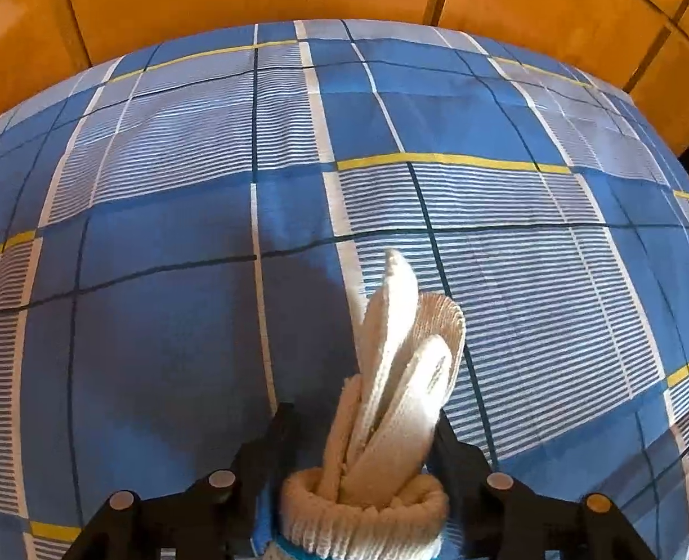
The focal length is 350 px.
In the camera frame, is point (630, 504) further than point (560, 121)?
No

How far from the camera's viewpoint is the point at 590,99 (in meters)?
0.27

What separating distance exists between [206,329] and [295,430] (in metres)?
0.05

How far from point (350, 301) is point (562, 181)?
169 millimetres

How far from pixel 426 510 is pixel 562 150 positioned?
25.2 centimetres

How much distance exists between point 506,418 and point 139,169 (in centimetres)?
22.1

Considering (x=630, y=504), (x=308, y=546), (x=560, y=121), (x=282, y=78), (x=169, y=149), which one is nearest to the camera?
(x=308, y=546)

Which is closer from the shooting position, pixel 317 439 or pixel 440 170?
pixel 317 439

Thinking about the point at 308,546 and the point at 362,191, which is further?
the point at 362,191

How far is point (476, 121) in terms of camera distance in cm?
20.5

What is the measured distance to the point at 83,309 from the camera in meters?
0.13

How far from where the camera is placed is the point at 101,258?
0.14 metres

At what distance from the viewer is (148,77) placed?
8.21 inches

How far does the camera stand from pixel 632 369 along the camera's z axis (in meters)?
0.14

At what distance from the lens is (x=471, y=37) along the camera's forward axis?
11.34 inches

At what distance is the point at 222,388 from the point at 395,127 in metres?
0.17

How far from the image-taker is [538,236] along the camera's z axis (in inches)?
6.57

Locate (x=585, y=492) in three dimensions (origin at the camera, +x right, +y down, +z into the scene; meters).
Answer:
(0.107, 0.091, 0.104)

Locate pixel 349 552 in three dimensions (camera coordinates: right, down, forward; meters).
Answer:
(0.001, 0.066, 0.066)

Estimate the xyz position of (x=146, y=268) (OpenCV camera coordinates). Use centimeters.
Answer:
(-9.0, -0.7, 13.9)

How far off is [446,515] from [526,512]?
2.2cm

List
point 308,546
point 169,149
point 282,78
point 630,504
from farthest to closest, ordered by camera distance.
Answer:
point 282,78
point 169,149
point 630,504
point 308,546

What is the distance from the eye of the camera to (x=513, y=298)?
0.15m
